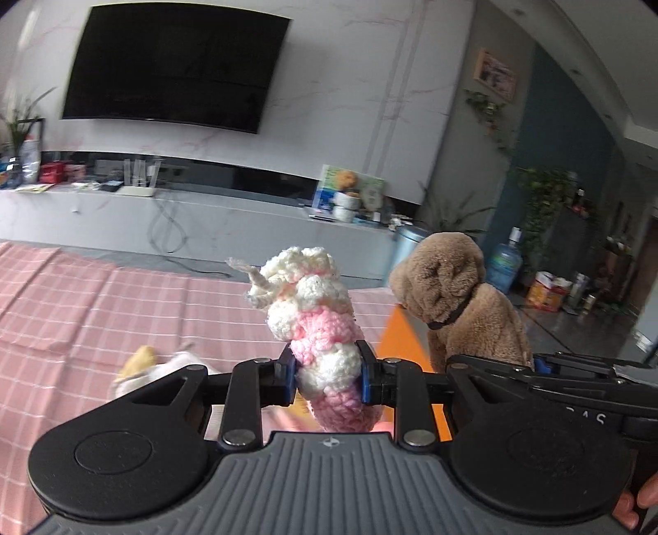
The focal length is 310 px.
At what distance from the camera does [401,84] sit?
1629 mm

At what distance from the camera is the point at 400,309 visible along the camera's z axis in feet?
1.432

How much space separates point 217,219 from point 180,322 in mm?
1116

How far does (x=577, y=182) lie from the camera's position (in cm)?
229.8

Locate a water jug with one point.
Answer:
(507, 264)

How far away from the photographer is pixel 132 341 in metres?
0.371

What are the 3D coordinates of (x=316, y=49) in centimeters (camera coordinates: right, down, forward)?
(-8.8, -127.6, 140.1)

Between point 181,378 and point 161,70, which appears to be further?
point 161,70

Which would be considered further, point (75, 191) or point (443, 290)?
point (75, 191)

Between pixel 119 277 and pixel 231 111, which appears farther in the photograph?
pixel 231 111

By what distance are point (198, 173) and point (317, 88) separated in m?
0.827

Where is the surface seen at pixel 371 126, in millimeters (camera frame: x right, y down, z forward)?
(241, -902, 1716)

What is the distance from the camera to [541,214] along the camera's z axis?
221.4cm

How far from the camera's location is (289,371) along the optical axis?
0.104m

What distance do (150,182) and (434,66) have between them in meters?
1.898

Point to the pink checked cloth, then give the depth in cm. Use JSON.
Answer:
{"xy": [74, 313], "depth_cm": 36.4}

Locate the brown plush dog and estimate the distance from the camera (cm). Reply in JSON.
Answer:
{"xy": [464, 305], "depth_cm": 17.3}

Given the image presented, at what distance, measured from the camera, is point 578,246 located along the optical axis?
7.941 ft

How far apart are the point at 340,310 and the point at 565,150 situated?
3.439 meters

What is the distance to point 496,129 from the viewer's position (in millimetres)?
1962
